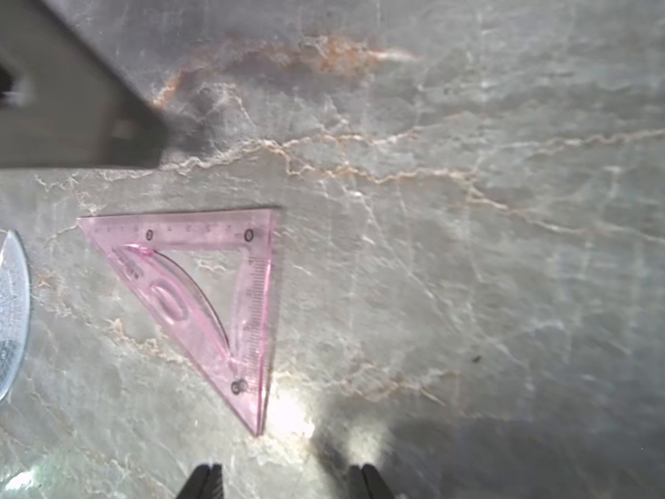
1. Give me the depth of the pink-purple triangle ruler at pixel (238, 294). Use inches.
5.1in
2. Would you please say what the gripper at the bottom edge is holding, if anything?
Nothing, it appears empty
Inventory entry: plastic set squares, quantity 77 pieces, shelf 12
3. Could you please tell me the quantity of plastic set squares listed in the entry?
77 pieces
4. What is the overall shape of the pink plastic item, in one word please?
Triangular
5. Tell me the distance from the viewpoint to the point at (507, 378). Use inches.
3.8in
6. Quick one: depth of the point at (429, 383) in inches?
4.1in
7. Distance from camera to the point at (393, 419): does it exceed 2in? True or false?
True
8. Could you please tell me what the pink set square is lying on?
The pink set square is lying on a grey, marble-patterned surface.
